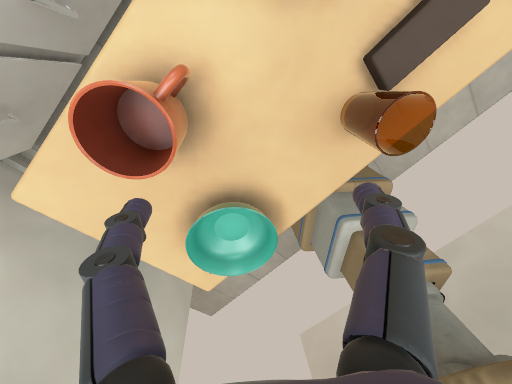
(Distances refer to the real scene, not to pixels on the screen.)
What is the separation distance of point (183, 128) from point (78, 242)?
1.07m

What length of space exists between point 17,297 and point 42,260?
0.486 ft

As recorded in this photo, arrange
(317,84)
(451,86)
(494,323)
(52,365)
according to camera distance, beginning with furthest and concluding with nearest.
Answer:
(494,323)
(52,365)
(451,86)
(317,84)

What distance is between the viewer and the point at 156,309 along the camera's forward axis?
3.286ft

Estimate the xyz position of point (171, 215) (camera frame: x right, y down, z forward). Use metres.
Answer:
(-0.137, 0.038, 0.331)

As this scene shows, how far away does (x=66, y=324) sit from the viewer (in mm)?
731

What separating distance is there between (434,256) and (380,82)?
51.6 centimetres

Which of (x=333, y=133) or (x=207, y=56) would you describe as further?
(x=333, y=133)

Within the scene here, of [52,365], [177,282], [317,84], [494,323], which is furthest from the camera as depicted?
[494,323]

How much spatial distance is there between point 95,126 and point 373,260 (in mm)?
259

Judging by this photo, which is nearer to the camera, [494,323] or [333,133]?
[333,133]

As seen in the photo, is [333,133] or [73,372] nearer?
[333,133]

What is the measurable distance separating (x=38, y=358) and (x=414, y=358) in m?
1.03

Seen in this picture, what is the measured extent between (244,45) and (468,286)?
2240mm

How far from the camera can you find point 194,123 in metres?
0.27

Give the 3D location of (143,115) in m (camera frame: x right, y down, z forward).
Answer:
(-0.137, -0.093, 0.250)

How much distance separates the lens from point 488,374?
303mm

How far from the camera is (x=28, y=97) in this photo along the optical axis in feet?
2.25

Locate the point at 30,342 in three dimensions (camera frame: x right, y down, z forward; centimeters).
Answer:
(-70.8, 47.2, 64.3)

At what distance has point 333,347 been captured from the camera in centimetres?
190.9

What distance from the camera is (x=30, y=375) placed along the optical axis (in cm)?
60.2

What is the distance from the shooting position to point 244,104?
0.27 m

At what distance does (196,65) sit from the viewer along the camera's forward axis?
23.7 cm
